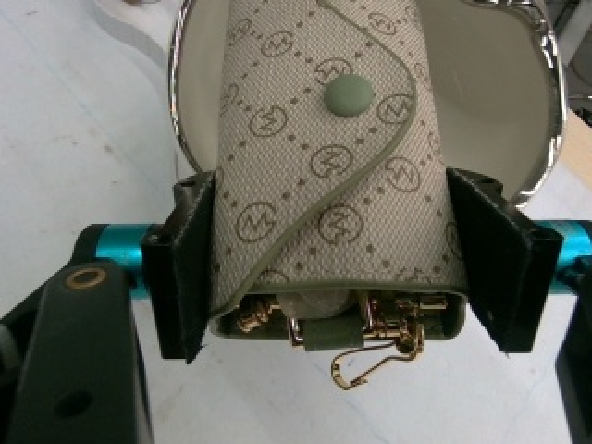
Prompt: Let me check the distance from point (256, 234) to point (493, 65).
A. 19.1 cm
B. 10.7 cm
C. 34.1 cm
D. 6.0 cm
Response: B

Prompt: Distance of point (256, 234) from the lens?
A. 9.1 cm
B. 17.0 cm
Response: A

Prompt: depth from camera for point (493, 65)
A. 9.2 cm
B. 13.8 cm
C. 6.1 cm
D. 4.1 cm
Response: B

